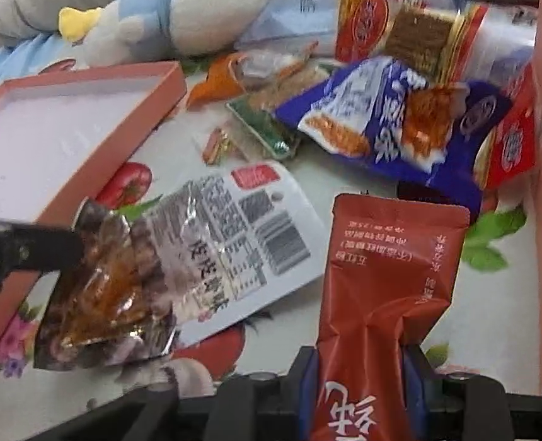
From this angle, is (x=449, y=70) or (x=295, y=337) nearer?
(x=295, y=337)

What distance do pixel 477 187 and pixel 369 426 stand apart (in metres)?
0.215

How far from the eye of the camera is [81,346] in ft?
0.735

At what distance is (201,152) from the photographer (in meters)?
0.380

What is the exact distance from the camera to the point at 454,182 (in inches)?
10.86

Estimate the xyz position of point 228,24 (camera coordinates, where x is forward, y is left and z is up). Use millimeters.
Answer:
(449, 49, 199)

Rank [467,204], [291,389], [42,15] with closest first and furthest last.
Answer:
[291,389], [467,204], [42,15]

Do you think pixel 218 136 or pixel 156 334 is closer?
pixel 156 334

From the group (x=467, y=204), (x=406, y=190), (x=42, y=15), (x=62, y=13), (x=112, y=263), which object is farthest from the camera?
(x=42, y=15)

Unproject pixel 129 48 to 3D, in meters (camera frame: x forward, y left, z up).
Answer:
(0.463, 0.157, 0.182)

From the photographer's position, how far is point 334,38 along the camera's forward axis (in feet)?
1.433

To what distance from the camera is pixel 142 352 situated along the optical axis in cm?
23.5

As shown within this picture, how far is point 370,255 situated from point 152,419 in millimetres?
104

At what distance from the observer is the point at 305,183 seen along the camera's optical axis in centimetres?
32.7

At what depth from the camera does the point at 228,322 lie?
24.1 centimetres

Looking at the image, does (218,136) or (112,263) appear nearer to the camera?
(112,263)

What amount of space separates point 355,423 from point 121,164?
0.328m

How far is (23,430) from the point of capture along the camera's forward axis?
228mm

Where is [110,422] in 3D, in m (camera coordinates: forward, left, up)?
(0.078, 0.032, -0.037)

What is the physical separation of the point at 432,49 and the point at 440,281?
0.282 m

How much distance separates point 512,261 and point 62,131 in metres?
0.438

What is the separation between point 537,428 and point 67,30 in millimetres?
543

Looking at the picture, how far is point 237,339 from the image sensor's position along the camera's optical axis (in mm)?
246
